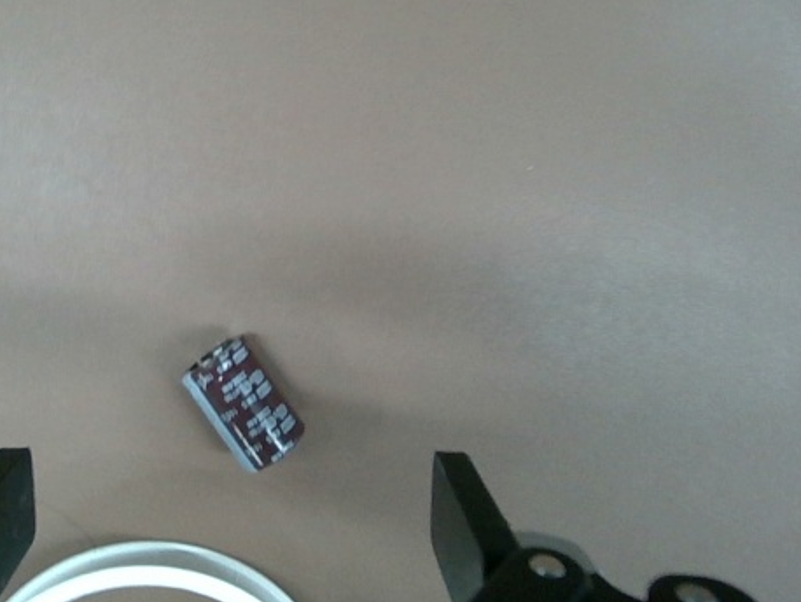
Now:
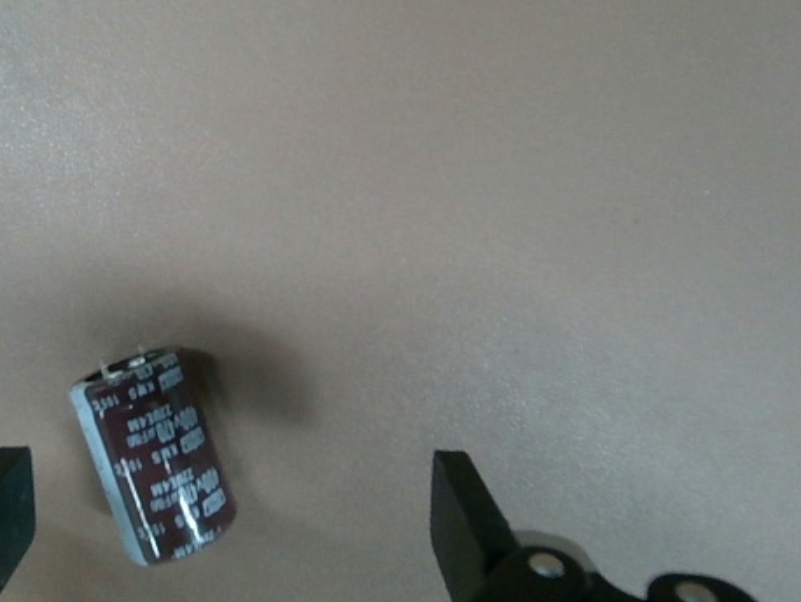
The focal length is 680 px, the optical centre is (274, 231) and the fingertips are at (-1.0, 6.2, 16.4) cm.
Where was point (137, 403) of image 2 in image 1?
[224, 375]
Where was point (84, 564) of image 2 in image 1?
[213, 479]
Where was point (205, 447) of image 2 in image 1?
[273, 391]
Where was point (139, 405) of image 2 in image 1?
[225, 376]
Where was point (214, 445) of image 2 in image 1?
[279, 388]
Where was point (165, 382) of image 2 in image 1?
[237, 358]
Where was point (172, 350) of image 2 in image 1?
[237, 338]
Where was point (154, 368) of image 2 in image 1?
[229, 351]
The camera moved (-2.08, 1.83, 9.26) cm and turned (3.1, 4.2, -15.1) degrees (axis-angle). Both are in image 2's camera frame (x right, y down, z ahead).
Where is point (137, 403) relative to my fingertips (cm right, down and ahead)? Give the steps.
Match in image 1: (224, 375)
Lens distortion: small, but the point shifts too little to triangulate reliably
Estimated depth ≈ 16.1 cm
Right of the camera = (x − centre x) × depth ÷ focal length = (137 − 274) × 16.1 ÷ 680 = -3.2 cm
Down from the camera = (y − centre y) × depth ÷ focal length = (403 − 231) × 16.1 ÷ 680 = 4.1 cm
Offset = (right, down, depth) − fingertips = (-3.2, 4.1, 16.1) − (-1.0, 6.2, 16.4) = (-2.2, -2.1, -0.3) cm
Between the fingers? no
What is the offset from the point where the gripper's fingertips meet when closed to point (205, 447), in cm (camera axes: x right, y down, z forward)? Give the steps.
Match in image 1: (273, 391)
Lens distortion: small
Without the rotation = (273, 391) rotated by (-3.1, -4.2, 15.1) degrees = (176, 418)
Parallax in x = 176 − 205 = -29 px
Pixels from centre = 176 − 274 = -98 px
Depth = (focal length × move right − pixels from centre × move ahead) ÷ parallax = (680 × (-2.08) − (-98) × 9.26) ÷ (-29) = (-1414.4 − (-907.48)) ÷ (-29) = -506.92 ÷ (-29) = 17.5 cm
Right of the camera = (x − centre x) × depth ÷ focal length = (205 − 274) × 17.5 ÷ 680 = -1.8 cm
Down from the camera = (y − centre y) × depth ÷ focal length = (447 − 231) × 17.5 ÷ 680 = 5.6 cm
Offset = (right, down, depth) − fingertips = (-1.8, 5.6, 17.5) − (-1.0, 6.2, 16.4) = (-0.8, -0.6, 1.1) cm
Between the fingers? maybe
